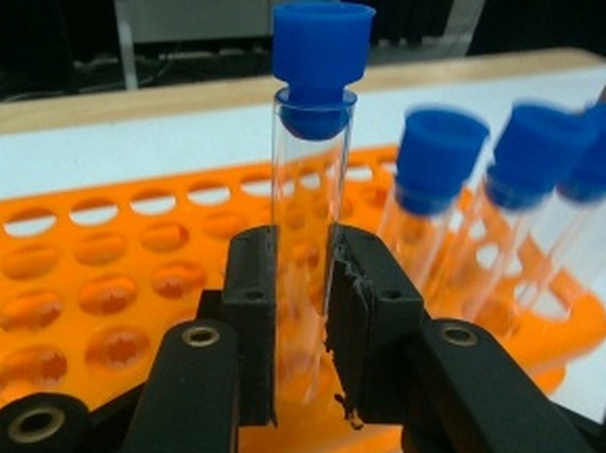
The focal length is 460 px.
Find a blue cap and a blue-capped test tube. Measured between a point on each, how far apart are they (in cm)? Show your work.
Blue cap: pixel (446, 134), depth ~ 8.7 cm
Blue-capped test tube: pixel (546, 138), depth ~ 8.7 cm
Offset in the image plane ~ 2.0 cm
Depth offset = 8.7 - 8.7 = 0.0 cm
Total distance = sqrt(offset in the image plane**2 + depth offset**2) = sqrt(2.0**2 + 0.0**2) = 2.0 cm
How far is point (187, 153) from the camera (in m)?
0.298
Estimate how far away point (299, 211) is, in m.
0.075
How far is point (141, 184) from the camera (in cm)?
18.6
